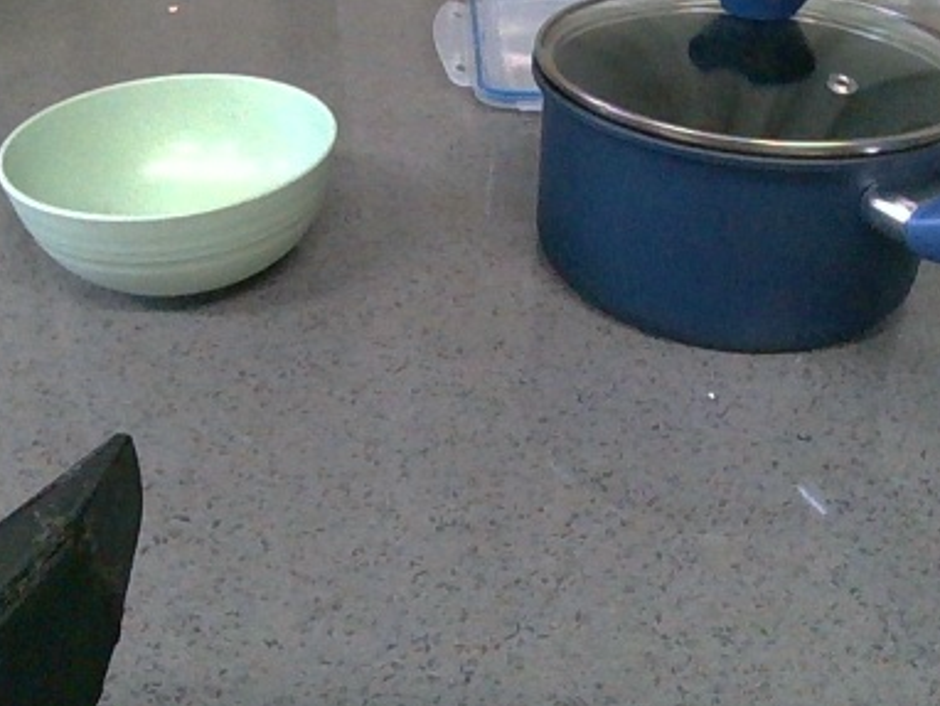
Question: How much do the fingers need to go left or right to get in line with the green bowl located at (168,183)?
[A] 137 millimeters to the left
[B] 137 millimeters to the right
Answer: A

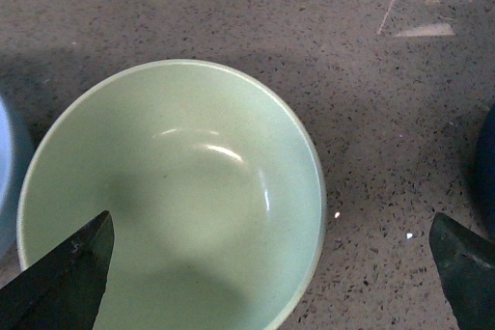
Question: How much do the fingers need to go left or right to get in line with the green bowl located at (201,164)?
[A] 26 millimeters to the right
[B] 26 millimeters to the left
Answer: B

